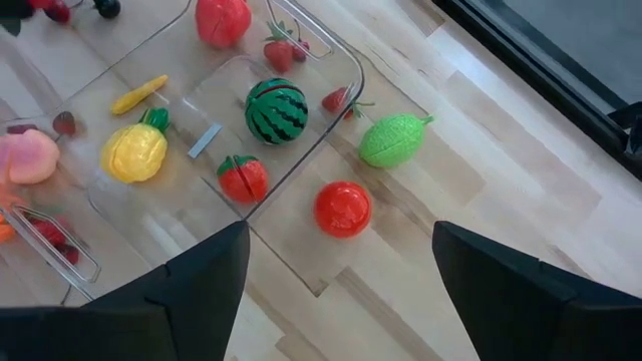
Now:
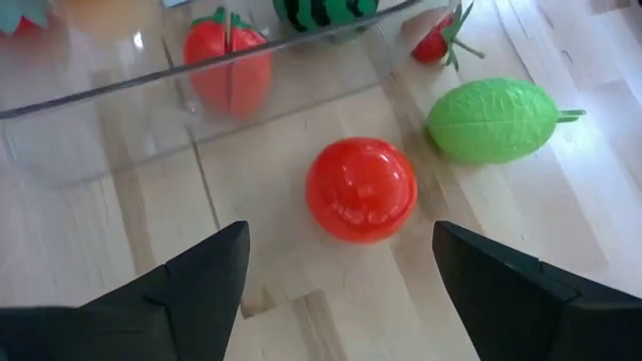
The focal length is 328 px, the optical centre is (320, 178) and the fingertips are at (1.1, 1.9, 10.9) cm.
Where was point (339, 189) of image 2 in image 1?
[333, 215]
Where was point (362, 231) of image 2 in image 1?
[353, 229]
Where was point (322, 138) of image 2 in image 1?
[310, 187]
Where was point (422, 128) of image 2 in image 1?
[360, 158]
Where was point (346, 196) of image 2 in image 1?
[338, 217]
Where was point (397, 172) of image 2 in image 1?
[356, 194]
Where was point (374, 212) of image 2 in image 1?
[355, 217]
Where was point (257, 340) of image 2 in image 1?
[328, 305]
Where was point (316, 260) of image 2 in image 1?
[338, 252]
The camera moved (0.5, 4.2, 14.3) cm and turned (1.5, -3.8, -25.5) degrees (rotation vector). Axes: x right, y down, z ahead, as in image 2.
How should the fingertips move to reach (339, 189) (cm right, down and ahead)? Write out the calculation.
In image 1: (333, 215)
Lens distortion: small
Without the rotation = (333, 215) rotated by (-1.5, 3.8, 25.5) degrees = (335, 230)
Shift in y = 230 − 189 = 41 px
Pixels from centre = 230 − 178 = 52 px
Depth = (focal length × move down − pixels from centre × move ahead) ÷ shift = (328 × 4.2 − 52 × 14.3) ÷ 41 = (1377.6 − 743.6) ÷ 41 = 634 ÷ 41 = 15.5 cm
Right of the camera = (x − centre x) × depth ÷ focal length = (339 − 320) × 15.5 ÷ 328 = 0.9 cm
Down from the camera = (y − centre y) × depth ÷ focal length = (189 − 178) × 15.5 ÷ 328 = 0.5 cm
From the fingertips = (right, down, depth) − fingertips = (0.9, 0.5, 15.5) − (1.1, 1.9, 10.9) = (-0.2, -1.4, 4.6) cm
Would the fingertips close on that exact spot? no
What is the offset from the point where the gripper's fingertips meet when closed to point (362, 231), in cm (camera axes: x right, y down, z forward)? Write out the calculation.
In image 1: (353, 229)
Lens distortion: small
Without the rotation = (353, 229) rotated by (-1.5, 3.8, 25.5) degrees = (347, 252)
Shift in y = 252 − 231 = 21 px
Pixels from centre = 252 − 178 = 74 px
Depth = (focal length × move down − pixels from centre × move ahead) ÷ shift = (328 × 4.2 − 74 × 14.3) ÷ 21 = (1377.6 − 1058.2) ÷ 21 = 319.4 ÷ 21 = 15.2 cm
Right of the camera = (x − centre x) × depth ÷ focal length = (362 − 320) × 15.2 ÷ 328 = 1.9 cm
Down from the camera = (y − centre y) × depth ÷ focal length = (231 − 178) × 15.2 ÷ 328 = 2.5 cm
From the fingertips = (right, down, depth) − fingertips = (1.9, 2.5, 15.2) − (1.1, 1.9, 10.9) = (0.8, 0.6, 4.3) cm
Would the fingertips close on that exact spot? no
